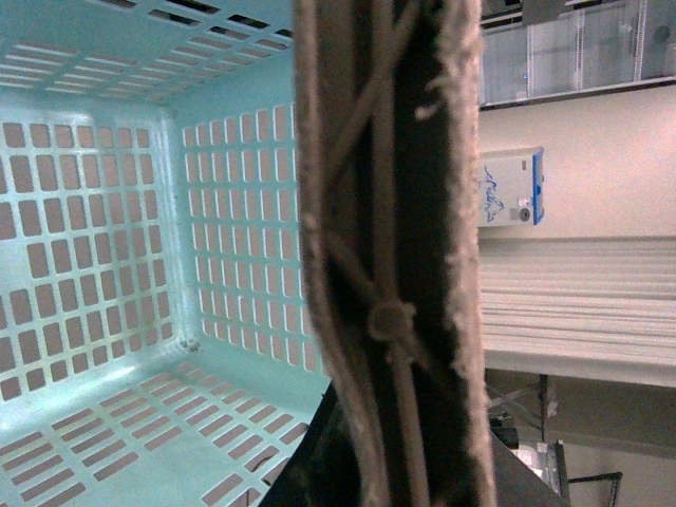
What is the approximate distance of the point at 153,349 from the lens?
0.34 metres

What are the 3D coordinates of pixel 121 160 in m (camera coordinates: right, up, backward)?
(-0.152, 0.070, -0.296)

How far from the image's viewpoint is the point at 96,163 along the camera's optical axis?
0.28 meters

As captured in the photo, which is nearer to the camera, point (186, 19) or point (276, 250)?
point (186, 19)

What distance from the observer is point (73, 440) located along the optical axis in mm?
267

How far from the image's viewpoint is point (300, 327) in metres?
0.29

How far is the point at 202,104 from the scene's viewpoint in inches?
11.36

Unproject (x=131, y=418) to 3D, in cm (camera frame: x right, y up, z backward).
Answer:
(-14.1, -10.9, -28.5)

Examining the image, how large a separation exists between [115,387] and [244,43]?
25.6 centimetres

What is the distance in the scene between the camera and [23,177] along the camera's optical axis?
25.4 centimetres

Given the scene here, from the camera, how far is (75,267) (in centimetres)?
28.5

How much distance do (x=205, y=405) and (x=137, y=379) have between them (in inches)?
2.58

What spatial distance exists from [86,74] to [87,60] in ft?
0.07

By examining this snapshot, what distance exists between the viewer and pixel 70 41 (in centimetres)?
19.5

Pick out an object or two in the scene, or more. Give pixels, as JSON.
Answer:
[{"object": "brown ribbed bar", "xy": [392, 317]}]

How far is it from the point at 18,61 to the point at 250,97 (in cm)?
11.9

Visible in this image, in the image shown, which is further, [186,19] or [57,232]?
[57,232]
